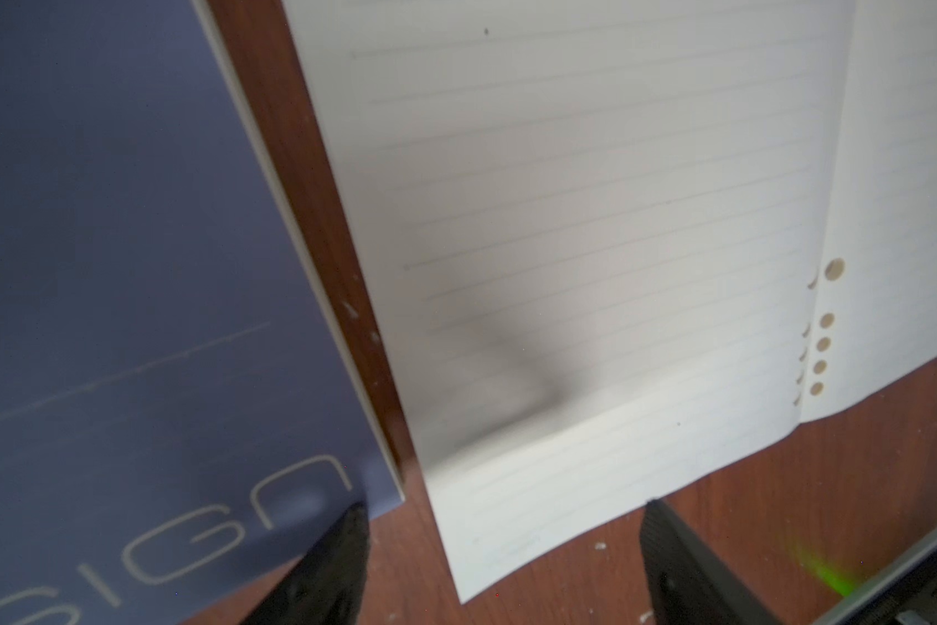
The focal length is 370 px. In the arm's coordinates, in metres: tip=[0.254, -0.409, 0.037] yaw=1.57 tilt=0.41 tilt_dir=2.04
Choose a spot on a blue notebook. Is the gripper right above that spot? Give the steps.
Blue notebook: pixel (132, 249)
Spot straight below the gripper: (490, 461)
Gap right in the image ~ -0.069 m
Gap up in the image ~ 0.065 m
Image right, in the arm's axes = (cos(yaw), sin(yaw)) = (cos(1.57), sin(1.57)) = (0.001, 1.000)
Image up, in the arm's axes = (-sin(yaw), cos(yaw)) = (-1.000, 0.001)
Move = gap right * image right + gap up * image up = -0.069 * (0.001, 1.000) + 0.065 * (-1.000, 0.001) = (-0.065, -0.069) m
Target = tip + move = (0.254, -0.409) + (-0.065, -0.069) = (0.189, -0.478) m
Length of the move = sqrt((-0.065)**2 + (-0.069)**2) = 0.095 m
Lined up (within 0.02 m)? 0.095 >= 0.02, so no
